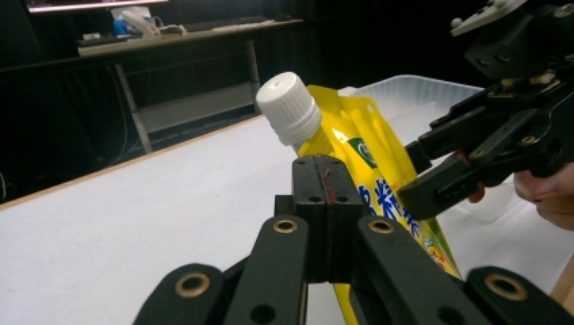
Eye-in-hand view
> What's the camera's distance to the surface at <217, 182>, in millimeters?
414 millimeters
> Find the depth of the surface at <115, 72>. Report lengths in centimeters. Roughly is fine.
149 centimeters
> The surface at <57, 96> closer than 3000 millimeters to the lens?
yes
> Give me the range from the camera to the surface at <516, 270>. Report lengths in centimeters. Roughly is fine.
25 centimeters
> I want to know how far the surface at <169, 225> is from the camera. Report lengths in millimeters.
345 millimeters
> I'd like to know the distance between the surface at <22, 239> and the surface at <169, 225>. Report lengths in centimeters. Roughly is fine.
18 centimeters
